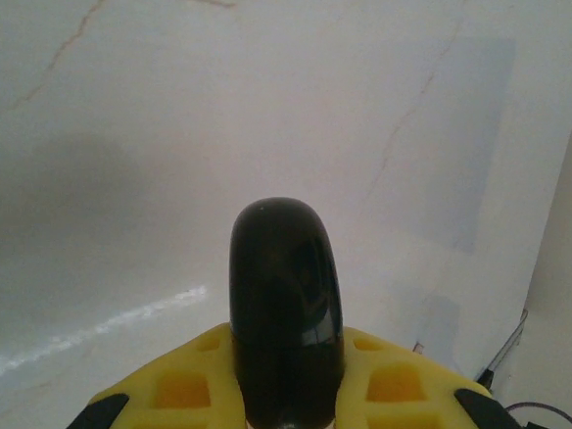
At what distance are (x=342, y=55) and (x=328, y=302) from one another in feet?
0.429

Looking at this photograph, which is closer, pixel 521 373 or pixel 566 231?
pixel 566 231

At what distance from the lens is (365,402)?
0.200 feet

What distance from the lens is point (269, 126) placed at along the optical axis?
14.7 cm

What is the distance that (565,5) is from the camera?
15.59 inches

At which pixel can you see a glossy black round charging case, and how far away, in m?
(285, 315), 0.063 m

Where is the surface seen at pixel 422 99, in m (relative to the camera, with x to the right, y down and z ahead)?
(0.082, -0.069, 0.228)

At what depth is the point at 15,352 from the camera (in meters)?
0.104

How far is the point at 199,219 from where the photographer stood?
13.5 centimetres

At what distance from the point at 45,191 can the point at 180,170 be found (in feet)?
0.129

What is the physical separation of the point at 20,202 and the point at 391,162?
179 mm

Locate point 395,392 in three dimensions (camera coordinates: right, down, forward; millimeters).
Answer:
(20, 32, 70)

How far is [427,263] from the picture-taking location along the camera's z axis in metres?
0.302

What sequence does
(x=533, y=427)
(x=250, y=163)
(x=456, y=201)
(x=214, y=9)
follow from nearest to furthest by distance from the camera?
(x=214, y=9) → (x=250, y=163) → (x=456, y=201) → (x=533, y=427)

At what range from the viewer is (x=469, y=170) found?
12.44 inches

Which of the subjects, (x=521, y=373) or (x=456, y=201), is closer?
(x=456, y=201)

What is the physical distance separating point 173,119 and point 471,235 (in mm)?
329

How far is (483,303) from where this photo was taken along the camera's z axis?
0.469 meters
